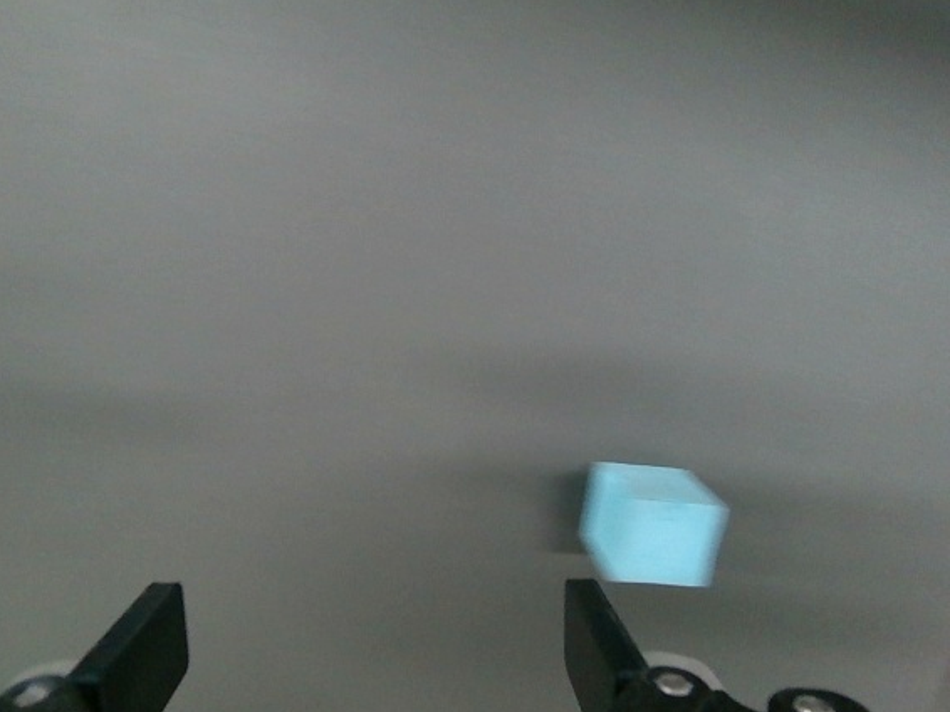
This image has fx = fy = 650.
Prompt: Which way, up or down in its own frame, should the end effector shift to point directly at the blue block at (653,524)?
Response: Go down.

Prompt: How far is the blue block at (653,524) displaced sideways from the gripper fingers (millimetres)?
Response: About 158 mm right, I think.

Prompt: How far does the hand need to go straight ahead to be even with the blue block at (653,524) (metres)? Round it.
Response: About 0.24 m.

